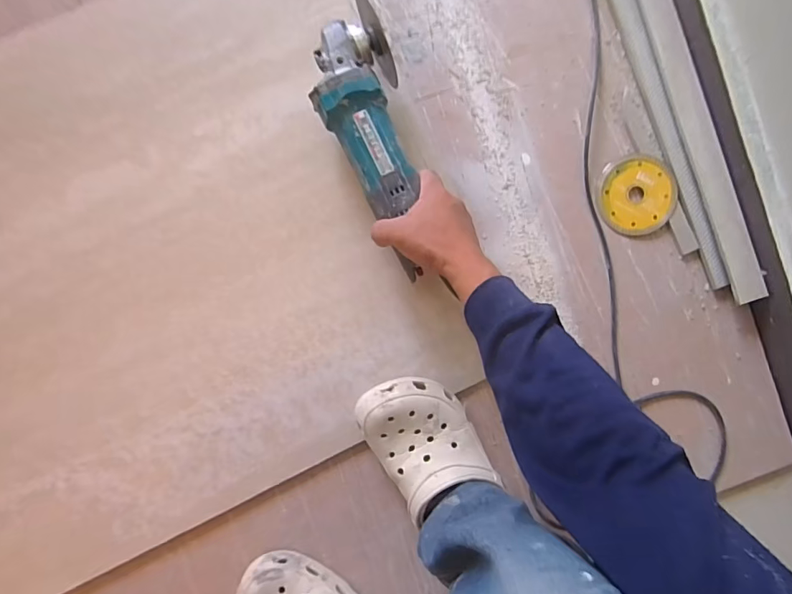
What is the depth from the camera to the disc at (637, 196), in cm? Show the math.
Edges: (637, 155), (637, 237)
True size across the view ≈ 10.5 cm
Size in the image = 237 − 155 = 82 px
Focal length ≈ 460 px
Depth = focal length × true size ÷ size in the image = 460 × 10.5 ÷ 82 = 58.9 cm
